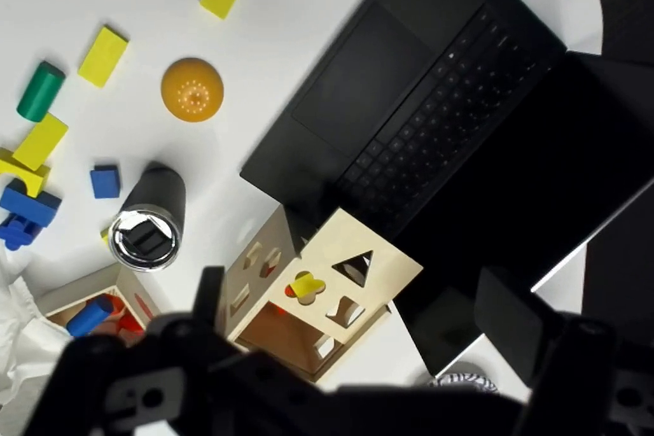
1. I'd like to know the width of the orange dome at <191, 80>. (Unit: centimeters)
7.0 centimeters
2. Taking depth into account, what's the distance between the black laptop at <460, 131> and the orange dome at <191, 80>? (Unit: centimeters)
32.7 centimeters
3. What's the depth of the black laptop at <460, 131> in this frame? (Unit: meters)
0.570 meters
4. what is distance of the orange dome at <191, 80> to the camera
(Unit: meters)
0.519 meters
